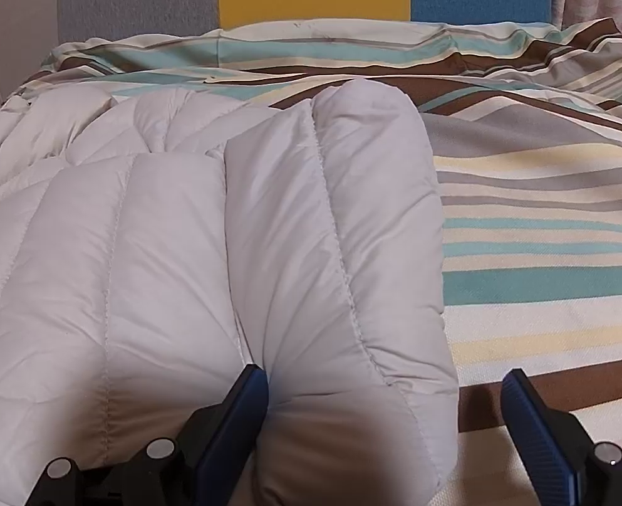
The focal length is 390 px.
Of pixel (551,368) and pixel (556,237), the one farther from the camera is pixel (556,237).
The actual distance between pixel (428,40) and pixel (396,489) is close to 76.9 centimetres.
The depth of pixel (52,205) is 14.0 centimetres.
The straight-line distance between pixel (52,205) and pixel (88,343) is 7.5 centimetres.
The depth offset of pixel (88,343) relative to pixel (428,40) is -54.9 centimetres.
